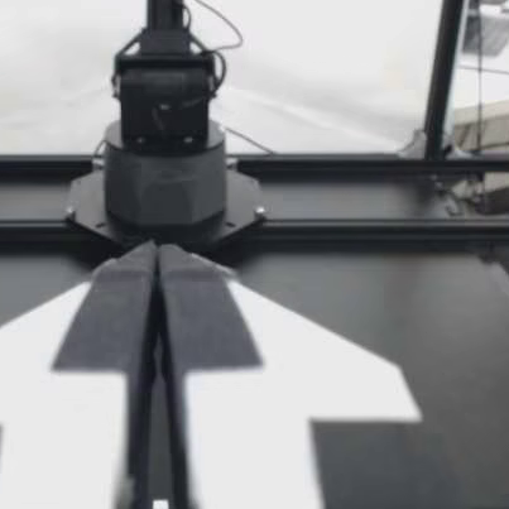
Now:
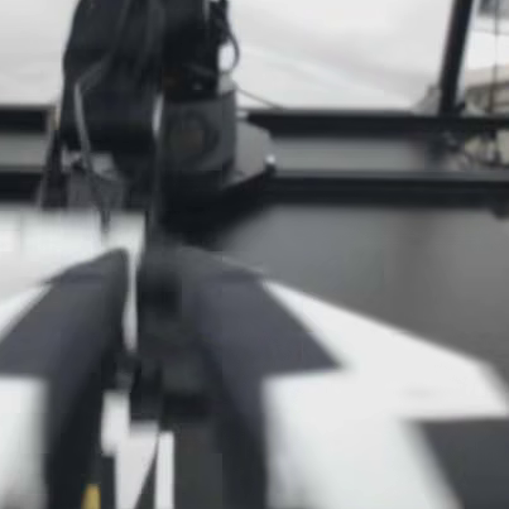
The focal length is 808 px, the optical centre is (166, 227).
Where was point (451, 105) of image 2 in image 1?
[437, 149]
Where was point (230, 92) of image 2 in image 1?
[220, 143]
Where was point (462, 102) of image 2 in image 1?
[449, 145]
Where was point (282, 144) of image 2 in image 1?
[273, 193]
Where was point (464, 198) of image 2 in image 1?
[451, 244]
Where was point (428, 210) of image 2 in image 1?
[417, 257]
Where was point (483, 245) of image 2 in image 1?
[471, 293]
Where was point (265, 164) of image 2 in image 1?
[256, 214]
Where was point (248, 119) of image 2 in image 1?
[237, 168]
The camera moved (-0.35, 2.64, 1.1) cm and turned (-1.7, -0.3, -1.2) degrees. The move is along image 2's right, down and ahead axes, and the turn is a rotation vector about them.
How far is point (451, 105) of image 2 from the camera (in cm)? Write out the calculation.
In image 1: (437, 149)
Lens distortion: small
Without the rotation = (437, 149) rotated by (1.7, 0.3, 1.2) degrees = (444, 130)
Shift in y = 130 - 105 = 25 px
Pixels from centre = 130 - 227 = -97 px
Depth = (focal length × move down - pixels from centre × move ahead) / shift = (808 × 2.64 - (-97) × 1.1) / 25 = (2133.12 - (-106.7)) / 25 = 2239.82 / 25 = 89.6 cm
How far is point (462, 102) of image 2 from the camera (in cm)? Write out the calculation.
In image 1: (449, 145)
Lens distortion: small
Without the rotation = (449, 145) rotated by (1.7, 0.3, 1.2) degrees = (457, 127)
Shift in y = 127 - 102 = 25 px
Pixels from centre = 127 - 227 = -100 px
Depth = (focal length × move down - pixels from centre × move ahead) / shift = (808 × 2.64 - (-100) × 1.1) / 25 = (2133.12 - (-110)) / 25 = 2243.12 / 25 = 89.7 cm
